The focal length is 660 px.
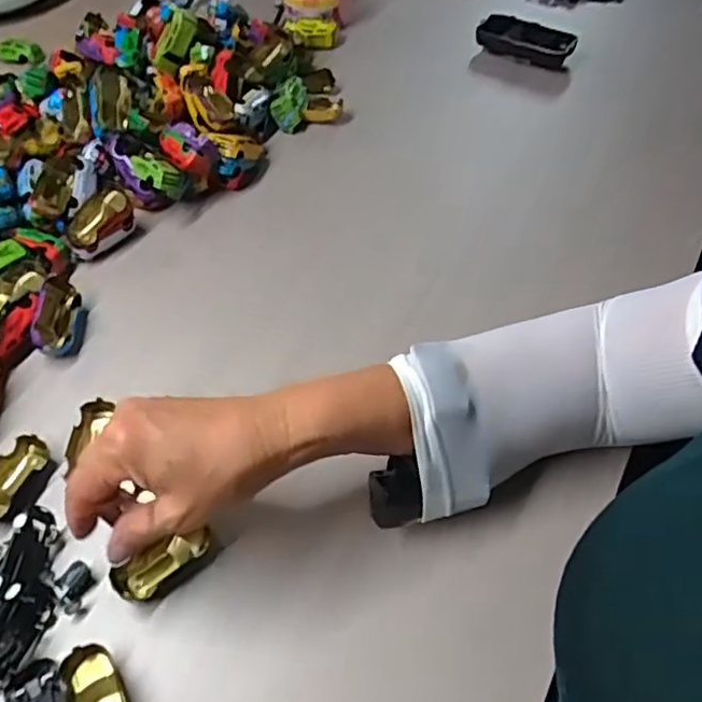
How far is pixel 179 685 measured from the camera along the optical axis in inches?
14.79

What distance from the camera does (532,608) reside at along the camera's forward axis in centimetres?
39.4

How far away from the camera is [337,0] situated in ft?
2.49

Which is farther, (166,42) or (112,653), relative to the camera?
(166,42)

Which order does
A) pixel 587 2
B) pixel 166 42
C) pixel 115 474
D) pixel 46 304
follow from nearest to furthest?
pixel 115 474 → pixel 46 304 → pixel 166 42 → pixel 587 2

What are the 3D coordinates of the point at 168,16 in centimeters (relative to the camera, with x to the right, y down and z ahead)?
(-18.2, -33.3, 67.1)

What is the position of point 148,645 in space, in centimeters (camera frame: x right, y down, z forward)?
(-12.1, 17.6, 38.8)

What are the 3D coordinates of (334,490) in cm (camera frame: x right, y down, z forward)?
(-1.1, 9.3, 43.5)

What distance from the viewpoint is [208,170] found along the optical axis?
0.62 m

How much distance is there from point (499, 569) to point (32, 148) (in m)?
0.55

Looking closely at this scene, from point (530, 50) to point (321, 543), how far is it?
555mm

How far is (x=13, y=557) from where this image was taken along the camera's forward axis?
0.40m

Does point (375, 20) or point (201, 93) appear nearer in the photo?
point (201, 93)

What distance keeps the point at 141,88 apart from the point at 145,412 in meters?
0.44

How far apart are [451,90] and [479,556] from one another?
51.7 cm

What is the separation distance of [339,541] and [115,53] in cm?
54.7

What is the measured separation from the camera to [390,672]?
1.273 feet

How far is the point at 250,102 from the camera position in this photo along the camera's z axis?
26.26 inches

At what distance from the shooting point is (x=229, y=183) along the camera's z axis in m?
0.64

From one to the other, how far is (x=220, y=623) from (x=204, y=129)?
0.47 metres

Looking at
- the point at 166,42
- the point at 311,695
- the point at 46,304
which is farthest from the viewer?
the point at 166,42

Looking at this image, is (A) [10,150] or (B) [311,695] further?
(A) [10,150]

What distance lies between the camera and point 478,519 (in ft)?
1.38
